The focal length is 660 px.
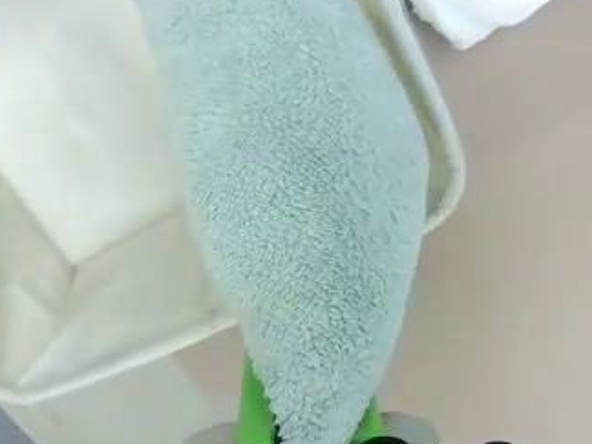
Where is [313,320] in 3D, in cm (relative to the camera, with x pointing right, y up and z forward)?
(0.4, -1.9, 12.8)

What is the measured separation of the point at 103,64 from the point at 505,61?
0.250m

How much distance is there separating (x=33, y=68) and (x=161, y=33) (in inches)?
10.38

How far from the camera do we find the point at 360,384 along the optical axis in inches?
4.94

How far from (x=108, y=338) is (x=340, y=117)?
236 millimetres

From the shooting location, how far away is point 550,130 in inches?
16.47

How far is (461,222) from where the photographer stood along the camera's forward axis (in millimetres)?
448

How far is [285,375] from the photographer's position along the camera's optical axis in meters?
0.125

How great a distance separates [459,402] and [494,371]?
0.133 feet

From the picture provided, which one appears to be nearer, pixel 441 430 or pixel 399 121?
pixel 399 121

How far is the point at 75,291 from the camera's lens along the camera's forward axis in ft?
1.377

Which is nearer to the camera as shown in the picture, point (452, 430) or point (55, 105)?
point (55, 105)

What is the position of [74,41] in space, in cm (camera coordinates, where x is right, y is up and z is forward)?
(-13.5, 11.1, 37.9)

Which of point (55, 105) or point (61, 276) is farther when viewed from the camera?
point (61, 276)

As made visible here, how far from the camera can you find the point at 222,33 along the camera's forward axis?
0.155m

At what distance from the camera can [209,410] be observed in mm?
532

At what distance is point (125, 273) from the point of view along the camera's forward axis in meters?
0.392

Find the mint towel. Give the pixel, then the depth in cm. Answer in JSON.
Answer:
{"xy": [287, 174], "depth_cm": 14.0}
